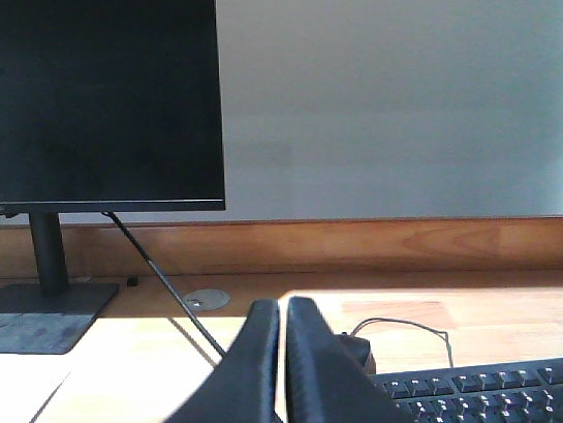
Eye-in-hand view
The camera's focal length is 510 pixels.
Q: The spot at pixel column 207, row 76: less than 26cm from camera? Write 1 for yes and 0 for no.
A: 0
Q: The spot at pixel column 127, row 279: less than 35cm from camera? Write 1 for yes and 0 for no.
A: 0
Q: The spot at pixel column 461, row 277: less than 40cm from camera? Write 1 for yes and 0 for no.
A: 0
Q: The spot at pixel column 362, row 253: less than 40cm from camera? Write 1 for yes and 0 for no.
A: 0
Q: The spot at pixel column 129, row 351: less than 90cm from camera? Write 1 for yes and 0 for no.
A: 1
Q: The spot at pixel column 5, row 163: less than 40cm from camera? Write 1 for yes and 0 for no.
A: 0
